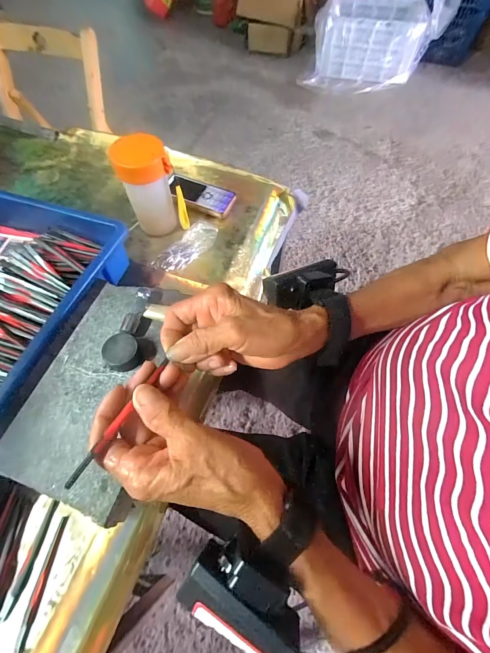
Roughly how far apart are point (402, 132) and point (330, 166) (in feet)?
1.433

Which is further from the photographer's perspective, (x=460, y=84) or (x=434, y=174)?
(x=460, y=84)

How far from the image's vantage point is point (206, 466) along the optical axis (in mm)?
185

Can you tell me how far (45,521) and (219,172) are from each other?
1.856 feet

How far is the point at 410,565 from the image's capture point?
0.223m

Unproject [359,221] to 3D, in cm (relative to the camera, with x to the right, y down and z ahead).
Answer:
(46.2, -42.2, 127.1)

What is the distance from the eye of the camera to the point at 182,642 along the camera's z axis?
2.188ft

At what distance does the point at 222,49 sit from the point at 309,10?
52.4cm

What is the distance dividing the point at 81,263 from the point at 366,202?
1232 mm

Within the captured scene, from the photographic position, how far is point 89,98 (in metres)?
0.930

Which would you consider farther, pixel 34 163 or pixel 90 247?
pixel 34 163

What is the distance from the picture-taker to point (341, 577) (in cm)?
19.1

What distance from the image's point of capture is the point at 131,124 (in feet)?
5.276

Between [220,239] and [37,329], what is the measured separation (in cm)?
28.5

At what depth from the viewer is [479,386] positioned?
0.660 feet

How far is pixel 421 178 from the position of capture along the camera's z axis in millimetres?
1402

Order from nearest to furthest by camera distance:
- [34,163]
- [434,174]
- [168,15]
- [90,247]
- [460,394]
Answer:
[460,394] < [90,247] < [34,163] < [434,174] < [168,15]

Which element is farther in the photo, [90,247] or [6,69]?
[6,69]

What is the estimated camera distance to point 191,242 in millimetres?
496

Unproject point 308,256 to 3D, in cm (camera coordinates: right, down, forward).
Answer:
(24.1, -26.5, 119.4)

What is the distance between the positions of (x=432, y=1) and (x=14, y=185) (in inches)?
89.44

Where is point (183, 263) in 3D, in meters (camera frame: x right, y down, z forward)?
(-0.094, -0.098, 0.487)

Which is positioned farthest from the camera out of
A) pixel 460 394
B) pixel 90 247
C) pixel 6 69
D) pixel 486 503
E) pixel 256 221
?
pixel 6 69
